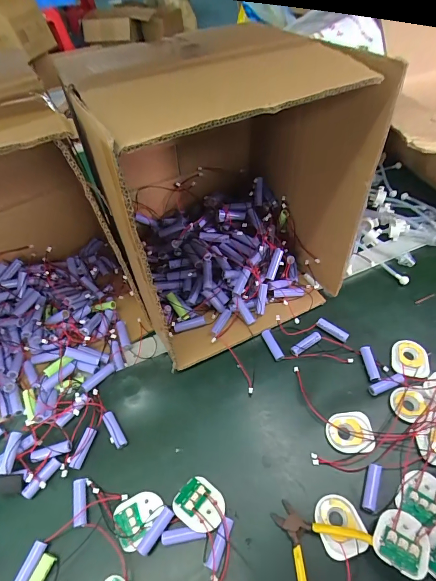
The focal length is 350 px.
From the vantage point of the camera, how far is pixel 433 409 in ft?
1.512

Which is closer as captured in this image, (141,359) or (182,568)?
(182,568)

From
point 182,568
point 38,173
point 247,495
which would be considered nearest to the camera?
point 182,568

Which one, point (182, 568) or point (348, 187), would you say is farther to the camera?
point (348, 187)

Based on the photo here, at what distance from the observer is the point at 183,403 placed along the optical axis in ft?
1.609

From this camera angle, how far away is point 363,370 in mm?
511

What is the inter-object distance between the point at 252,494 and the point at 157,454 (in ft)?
0.429

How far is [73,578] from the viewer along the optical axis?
14.69 inches

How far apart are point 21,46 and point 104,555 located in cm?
268.3

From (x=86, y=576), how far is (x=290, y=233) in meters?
0.547

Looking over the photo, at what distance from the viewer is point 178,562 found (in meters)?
0.381

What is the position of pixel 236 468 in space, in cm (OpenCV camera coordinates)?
(2.3, 22.5, 43.8)

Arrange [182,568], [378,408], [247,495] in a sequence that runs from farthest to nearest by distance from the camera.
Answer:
[378,408]
[247,495]
[182,568]

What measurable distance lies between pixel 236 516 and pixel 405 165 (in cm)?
78.5

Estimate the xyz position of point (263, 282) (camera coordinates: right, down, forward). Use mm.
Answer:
(75, -12, 565)

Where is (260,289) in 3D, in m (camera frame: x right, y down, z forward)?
(0.070, -0.002, 0.567)

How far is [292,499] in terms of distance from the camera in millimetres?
409

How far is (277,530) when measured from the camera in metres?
0.391

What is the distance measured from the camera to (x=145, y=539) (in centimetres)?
38.7

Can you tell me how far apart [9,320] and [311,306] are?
48.1 cm

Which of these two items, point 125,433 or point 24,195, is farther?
point 24,195

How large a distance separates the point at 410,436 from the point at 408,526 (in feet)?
0.347

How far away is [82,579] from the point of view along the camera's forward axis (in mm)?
374
